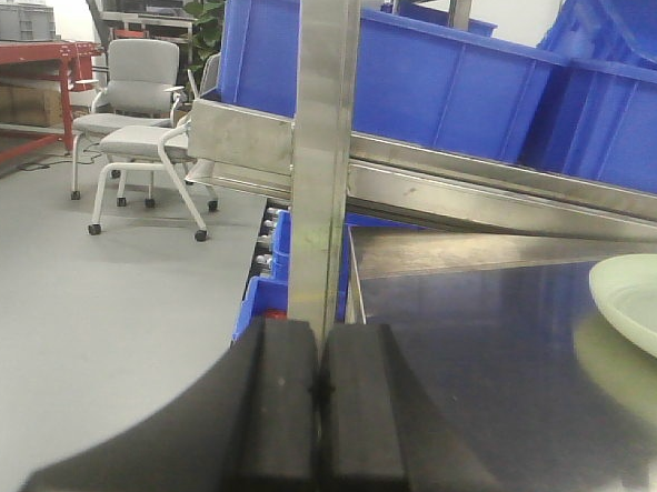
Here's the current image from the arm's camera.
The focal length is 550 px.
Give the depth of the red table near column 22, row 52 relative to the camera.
From the viewpoint of this photo, the red table near column 22, row 52 is 110.4 inches away.
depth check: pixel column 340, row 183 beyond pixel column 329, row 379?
yes
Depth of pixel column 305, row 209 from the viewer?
From where the picture was taken, pixel column 305, row 209 is about 25.5 inches away.
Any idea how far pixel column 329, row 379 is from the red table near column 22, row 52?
As the crow flies, pixel column 329, row 379 to the red table near column 22, row 52 is 130.5 inches.
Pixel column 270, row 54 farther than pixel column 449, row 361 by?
Seen from the camera, pixel column 270, row 54 lies further off than pixel column 449, row 361 by about 13.6 inches.
